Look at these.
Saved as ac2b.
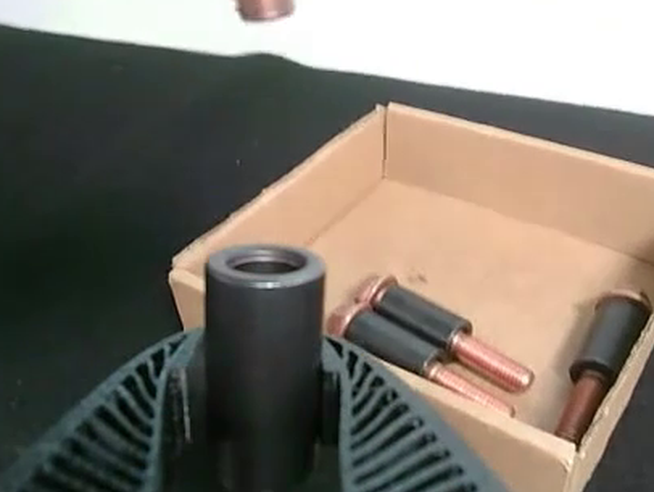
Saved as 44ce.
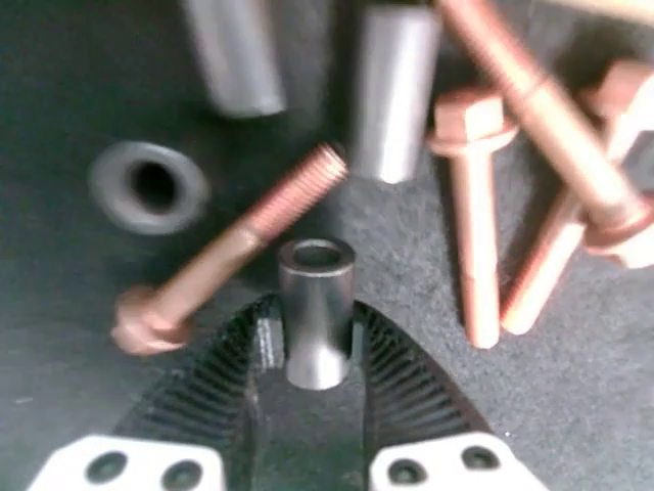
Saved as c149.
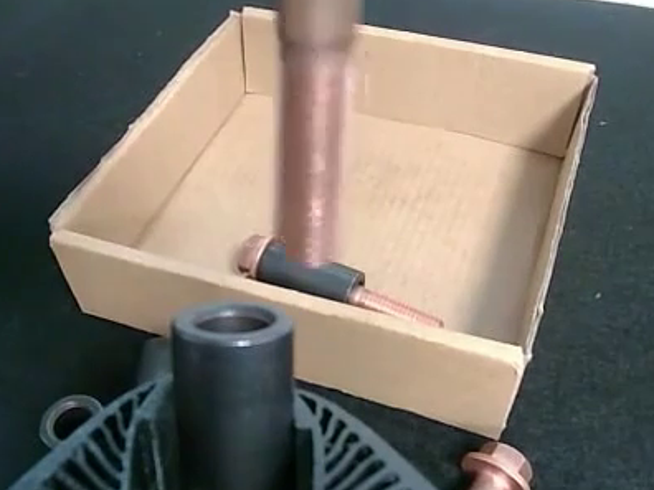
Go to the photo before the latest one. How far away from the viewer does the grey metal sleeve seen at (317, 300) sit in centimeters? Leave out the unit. 11.2
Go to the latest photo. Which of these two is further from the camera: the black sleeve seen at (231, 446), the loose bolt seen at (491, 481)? loose bolt
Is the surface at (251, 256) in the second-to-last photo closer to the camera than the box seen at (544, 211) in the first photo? yes
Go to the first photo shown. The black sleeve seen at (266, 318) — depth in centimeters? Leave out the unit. 11.5
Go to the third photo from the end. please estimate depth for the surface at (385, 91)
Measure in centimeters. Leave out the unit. 49.4
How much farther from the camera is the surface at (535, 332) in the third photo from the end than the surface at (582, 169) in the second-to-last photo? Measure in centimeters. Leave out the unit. 18.4
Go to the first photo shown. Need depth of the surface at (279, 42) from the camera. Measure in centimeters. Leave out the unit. 50.5
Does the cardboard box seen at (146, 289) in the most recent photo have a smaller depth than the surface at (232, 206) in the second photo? no
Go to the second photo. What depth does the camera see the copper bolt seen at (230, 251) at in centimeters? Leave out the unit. 12.6
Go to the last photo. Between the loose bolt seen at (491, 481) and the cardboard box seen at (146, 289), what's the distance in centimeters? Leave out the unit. 11.8
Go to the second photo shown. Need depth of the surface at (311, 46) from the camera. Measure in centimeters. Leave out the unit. 11.4
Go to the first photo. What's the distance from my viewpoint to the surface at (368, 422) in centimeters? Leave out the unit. 10.9
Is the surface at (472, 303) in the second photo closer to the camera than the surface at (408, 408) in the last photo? yes
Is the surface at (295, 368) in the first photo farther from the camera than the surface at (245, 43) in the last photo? no
